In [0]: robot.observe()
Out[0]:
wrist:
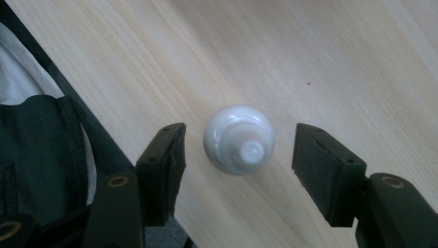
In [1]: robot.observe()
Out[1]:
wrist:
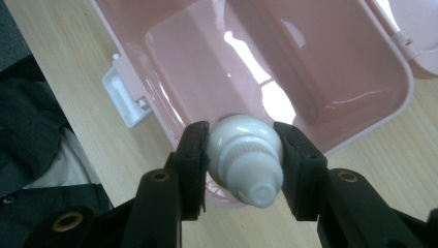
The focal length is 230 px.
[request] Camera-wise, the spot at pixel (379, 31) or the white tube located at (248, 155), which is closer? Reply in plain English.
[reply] Out of the spot at pixel (379, 31) and the white tube located at (248, 155), closest to the camera is the white tube located at (248, 155).
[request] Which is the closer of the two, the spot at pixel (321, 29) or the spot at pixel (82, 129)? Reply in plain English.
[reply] For the spot at pixel (321, 29) versus the spot at pixel (82, 129), closer to the camera is the spot at pixel (321, 29).
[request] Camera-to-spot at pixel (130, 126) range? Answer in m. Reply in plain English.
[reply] The spot at pixel (130, 126) is at a depth of 0.168 metres.
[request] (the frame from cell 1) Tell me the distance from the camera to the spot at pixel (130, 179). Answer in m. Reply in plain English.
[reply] The range from the camera to the spot at pixel (130, 179) is 0.268 metres.
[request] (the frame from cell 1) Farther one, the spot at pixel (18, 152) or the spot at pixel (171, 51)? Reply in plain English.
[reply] Of the two, the spot at pixel (18, 152) and the spot at pixel (171, 51), the farther is the spot at pixel (18, 152).
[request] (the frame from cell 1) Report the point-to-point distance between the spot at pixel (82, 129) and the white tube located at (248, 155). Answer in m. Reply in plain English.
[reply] The estimated distance from the white tube located at (248, 155) to the spot at pixel (82, 129) is 0.266 metres.
